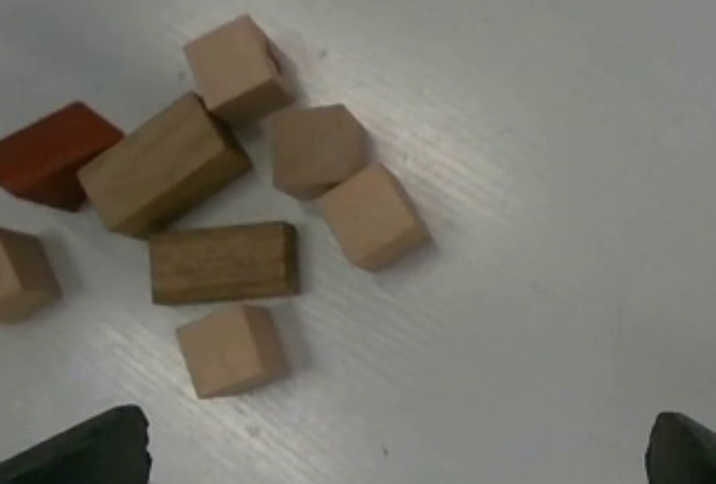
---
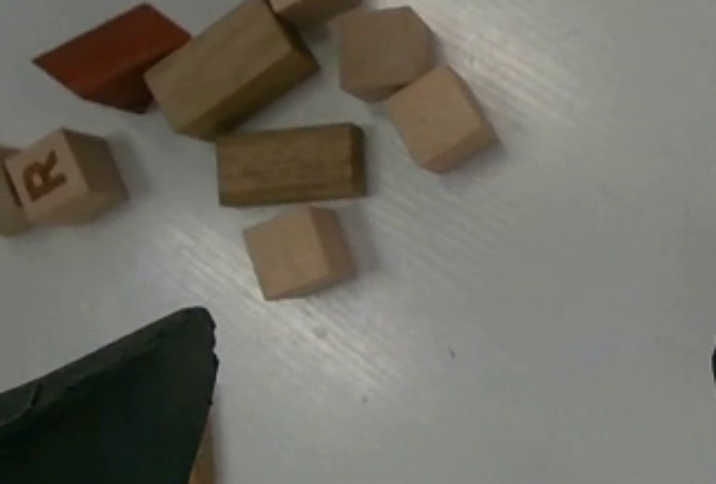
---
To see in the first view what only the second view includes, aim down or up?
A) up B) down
B
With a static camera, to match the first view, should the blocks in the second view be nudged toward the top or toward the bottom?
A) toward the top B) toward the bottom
B
